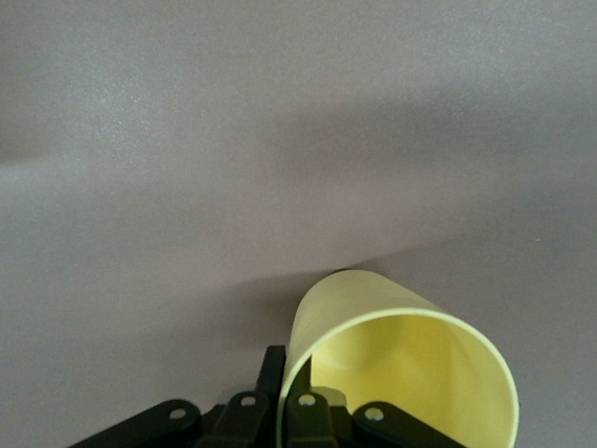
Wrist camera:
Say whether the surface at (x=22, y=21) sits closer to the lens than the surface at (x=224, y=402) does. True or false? True
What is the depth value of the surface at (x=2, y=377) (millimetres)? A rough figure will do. 204 mm
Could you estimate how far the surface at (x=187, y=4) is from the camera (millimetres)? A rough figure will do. 167 mm
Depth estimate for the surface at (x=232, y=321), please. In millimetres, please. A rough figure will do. 202 mm
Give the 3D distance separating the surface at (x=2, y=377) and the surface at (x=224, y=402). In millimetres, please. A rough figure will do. 110 mm
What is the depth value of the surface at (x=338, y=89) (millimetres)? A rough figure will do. 177 mm
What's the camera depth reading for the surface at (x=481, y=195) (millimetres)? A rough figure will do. 190 mm
